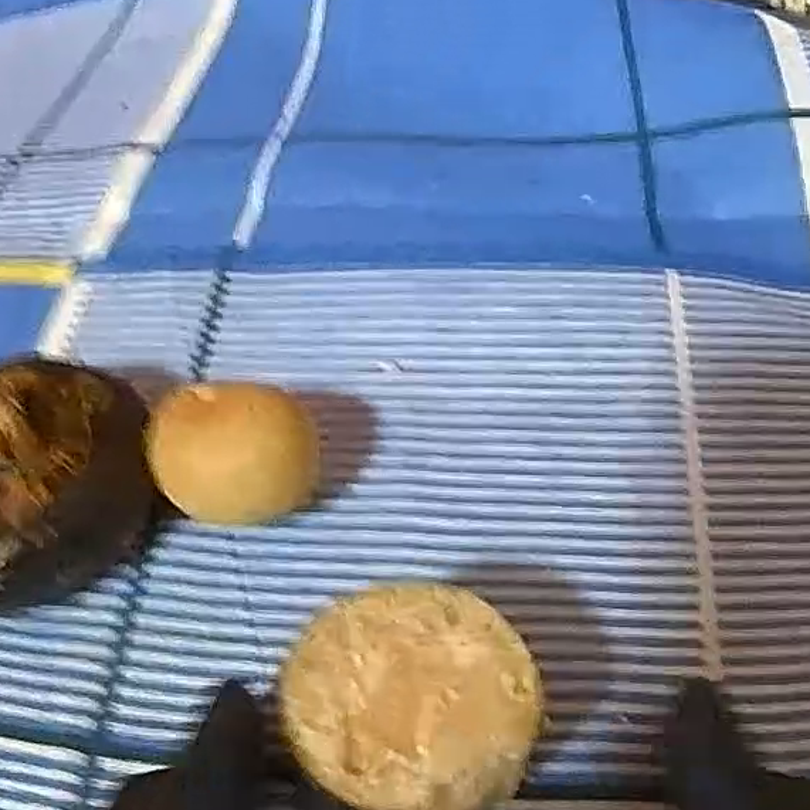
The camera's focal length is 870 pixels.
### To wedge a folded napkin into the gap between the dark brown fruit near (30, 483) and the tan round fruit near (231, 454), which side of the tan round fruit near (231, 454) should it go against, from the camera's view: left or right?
left

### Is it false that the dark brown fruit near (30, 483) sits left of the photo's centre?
no

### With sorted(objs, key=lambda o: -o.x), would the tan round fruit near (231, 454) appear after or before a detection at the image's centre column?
after

